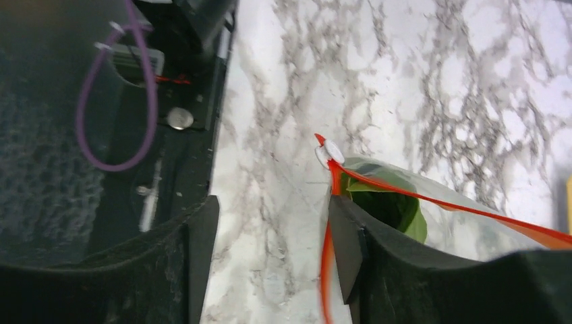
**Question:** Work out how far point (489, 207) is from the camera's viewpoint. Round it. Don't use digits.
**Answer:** seventeen inches

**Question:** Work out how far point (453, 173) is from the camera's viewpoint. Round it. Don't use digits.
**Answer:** seventeen inches

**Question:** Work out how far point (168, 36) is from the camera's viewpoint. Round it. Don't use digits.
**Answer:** twelve inches

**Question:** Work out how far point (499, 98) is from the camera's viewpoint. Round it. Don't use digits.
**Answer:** eighteen inches

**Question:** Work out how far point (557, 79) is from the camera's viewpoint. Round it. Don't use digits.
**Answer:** nineteen inches

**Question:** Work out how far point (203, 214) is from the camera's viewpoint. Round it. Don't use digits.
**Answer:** five inches

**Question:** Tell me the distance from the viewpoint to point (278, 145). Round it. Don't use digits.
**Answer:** sixteen inches

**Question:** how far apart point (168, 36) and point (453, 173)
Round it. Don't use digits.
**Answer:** sixteen inches

